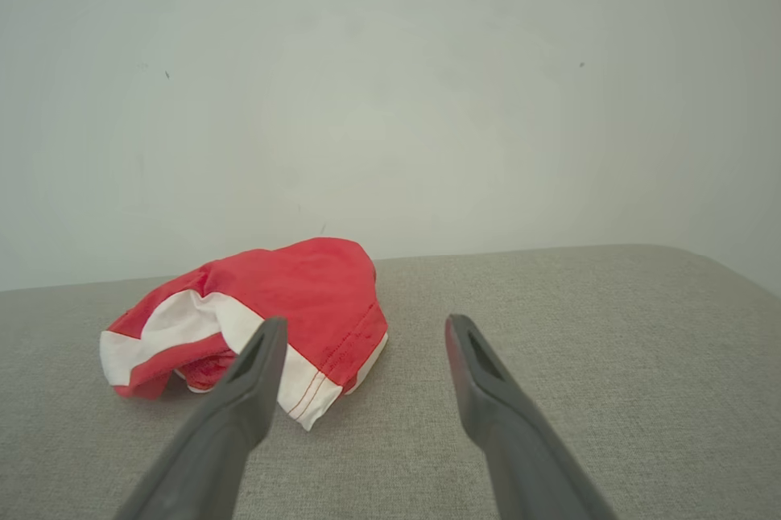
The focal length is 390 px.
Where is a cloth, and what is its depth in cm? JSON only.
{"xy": [306, 282], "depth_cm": 27.0}
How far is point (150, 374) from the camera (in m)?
0.235
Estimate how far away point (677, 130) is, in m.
0.539
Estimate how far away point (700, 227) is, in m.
0.596
